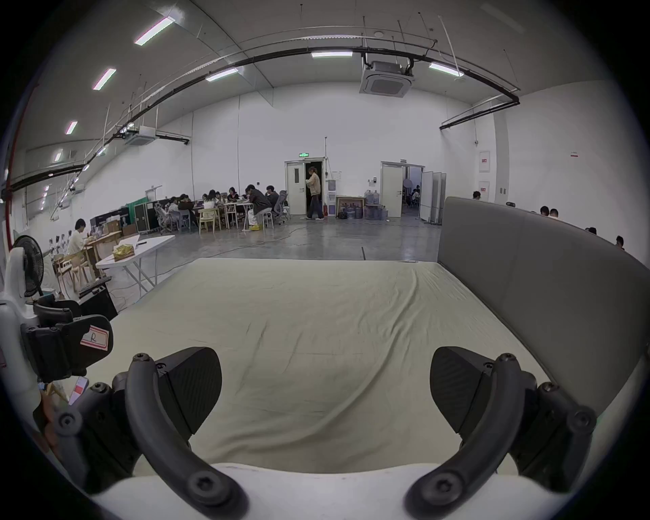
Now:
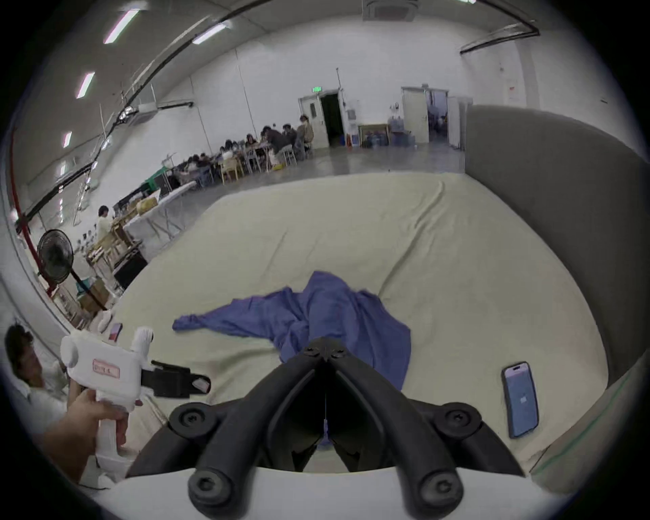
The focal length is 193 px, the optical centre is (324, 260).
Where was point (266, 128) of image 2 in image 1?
[250, 186]
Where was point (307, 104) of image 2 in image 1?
[292, 168]
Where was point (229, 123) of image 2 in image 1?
[216, 169]
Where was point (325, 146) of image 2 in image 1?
[303, 213]
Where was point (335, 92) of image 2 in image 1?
[320, 160]
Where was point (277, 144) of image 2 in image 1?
[258, 204]
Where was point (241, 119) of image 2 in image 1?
[229, 168]
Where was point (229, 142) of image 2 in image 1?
[212, 192]
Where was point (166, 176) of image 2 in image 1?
[146, 208]
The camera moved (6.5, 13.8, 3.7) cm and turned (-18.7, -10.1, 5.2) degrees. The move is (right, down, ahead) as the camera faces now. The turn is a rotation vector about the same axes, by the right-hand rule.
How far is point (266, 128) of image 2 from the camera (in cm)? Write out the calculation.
Match in image 1: (250, 186)
Lens distortion: too large to triangulate
Estimated depth ~ 401.2 cm
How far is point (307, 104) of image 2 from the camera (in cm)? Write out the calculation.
Match in image 1: (292, 168)
Lens distortion: too large to triangulate
Estimated depth ~ 532.3 cm
